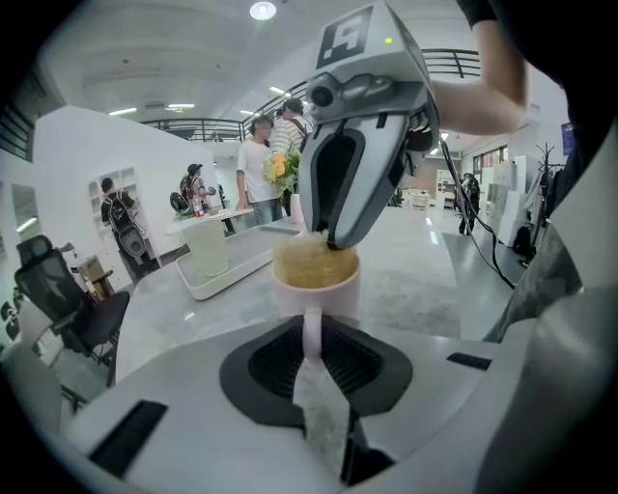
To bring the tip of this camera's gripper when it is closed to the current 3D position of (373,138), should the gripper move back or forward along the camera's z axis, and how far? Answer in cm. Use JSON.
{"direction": "back", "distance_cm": 3.1}

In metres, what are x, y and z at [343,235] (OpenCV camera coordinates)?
(0.021, -0.006, 0.090)

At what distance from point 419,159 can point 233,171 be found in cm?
573.9

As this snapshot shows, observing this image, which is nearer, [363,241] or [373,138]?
[373,138]

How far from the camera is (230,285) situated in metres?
0.252

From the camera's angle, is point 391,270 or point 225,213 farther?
point 225,213

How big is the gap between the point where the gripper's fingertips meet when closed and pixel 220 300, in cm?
19.9

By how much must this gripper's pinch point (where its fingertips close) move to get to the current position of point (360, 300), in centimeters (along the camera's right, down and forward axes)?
(6.6, 2.7, 9.1)

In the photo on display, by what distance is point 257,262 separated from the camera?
298 mm

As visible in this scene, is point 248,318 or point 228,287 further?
point 228,287

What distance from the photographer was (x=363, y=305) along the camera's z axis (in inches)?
7.57

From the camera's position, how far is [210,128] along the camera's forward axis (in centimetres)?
352.6

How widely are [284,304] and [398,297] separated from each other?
0.572ft

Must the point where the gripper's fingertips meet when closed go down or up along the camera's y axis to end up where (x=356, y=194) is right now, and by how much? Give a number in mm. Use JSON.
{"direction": "up", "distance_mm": 85}

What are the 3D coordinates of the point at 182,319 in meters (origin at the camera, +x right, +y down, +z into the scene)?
(-0.205, 0.119, 0.174)

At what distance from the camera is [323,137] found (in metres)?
0.110

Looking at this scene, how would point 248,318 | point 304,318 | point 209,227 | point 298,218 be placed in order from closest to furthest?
point 304,318 < point 248,318 < point 209,227 < point 298,218

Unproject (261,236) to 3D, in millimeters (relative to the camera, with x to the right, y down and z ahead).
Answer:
(-164, -30, 470)

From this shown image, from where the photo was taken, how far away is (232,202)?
4.636 meters

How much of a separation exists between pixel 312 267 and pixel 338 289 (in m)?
0.029

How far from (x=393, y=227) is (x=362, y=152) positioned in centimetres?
48.7

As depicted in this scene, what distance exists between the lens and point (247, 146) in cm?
123.2

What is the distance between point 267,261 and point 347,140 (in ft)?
0.918

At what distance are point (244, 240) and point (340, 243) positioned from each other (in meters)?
0.429

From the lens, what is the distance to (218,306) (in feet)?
0.673

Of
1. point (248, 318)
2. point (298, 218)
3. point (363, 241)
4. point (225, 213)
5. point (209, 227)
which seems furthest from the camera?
point (225, 213)

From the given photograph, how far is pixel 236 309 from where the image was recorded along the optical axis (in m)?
0.201
